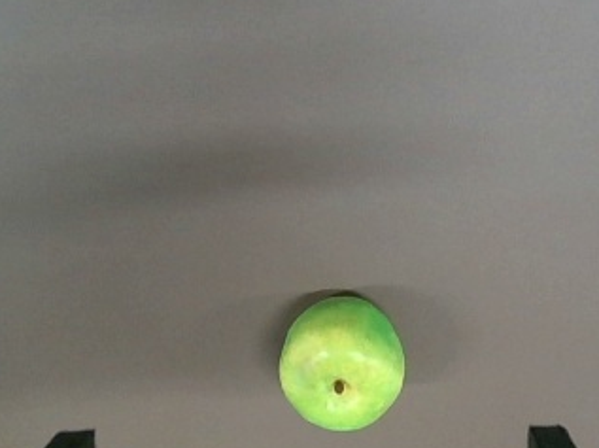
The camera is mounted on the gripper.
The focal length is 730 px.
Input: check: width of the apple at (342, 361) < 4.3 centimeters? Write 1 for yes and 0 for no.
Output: 0
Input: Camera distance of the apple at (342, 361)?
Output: I'd say 18 inches.
